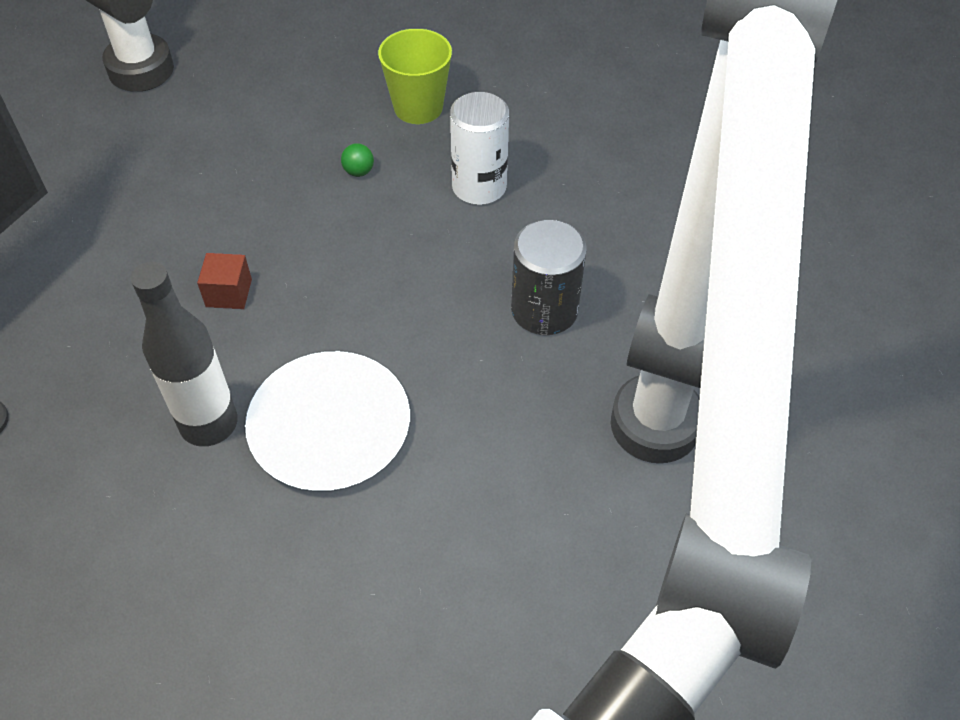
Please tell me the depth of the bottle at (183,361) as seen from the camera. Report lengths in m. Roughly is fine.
0.91

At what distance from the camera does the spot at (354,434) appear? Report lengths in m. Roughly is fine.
1.02

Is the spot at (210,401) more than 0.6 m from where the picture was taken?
yes

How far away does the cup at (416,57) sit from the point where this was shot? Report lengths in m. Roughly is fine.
1.29

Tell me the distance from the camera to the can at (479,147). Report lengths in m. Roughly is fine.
1.13

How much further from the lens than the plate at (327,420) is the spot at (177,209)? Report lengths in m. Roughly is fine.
0.17

